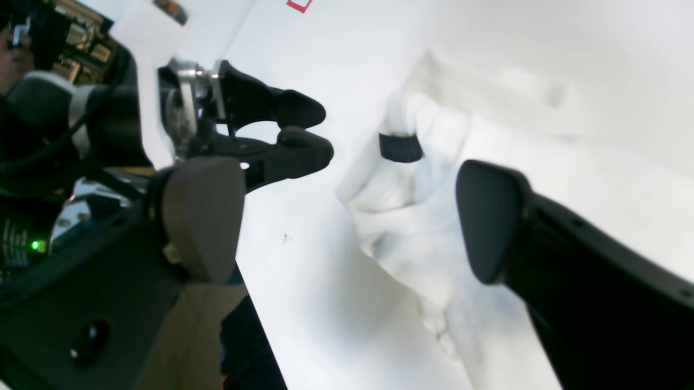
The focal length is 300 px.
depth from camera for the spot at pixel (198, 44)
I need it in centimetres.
65.7
